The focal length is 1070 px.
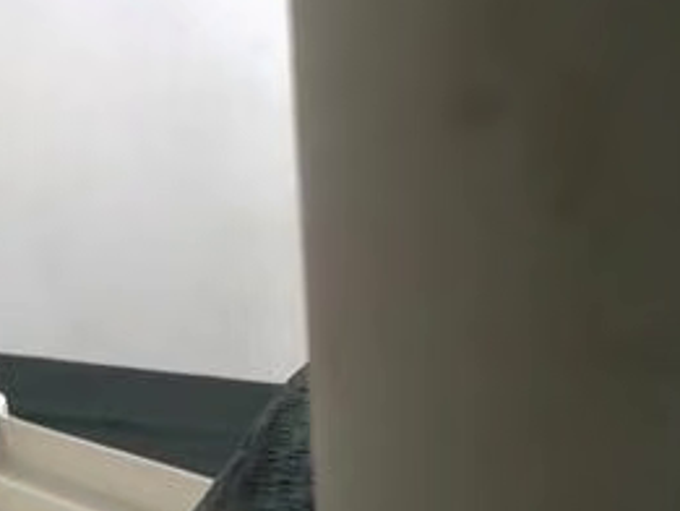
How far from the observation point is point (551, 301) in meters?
0.056

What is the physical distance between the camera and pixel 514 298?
0.185 ft

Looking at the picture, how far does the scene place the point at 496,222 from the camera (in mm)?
56

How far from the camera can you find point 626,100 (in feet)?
0.169

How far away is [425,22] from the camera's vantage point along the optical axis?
5.5 centimetres

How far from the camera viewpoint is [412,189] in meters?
0.058

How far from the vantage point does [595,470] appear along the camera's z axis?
57mm

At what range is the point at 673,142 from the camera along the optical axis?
51mm
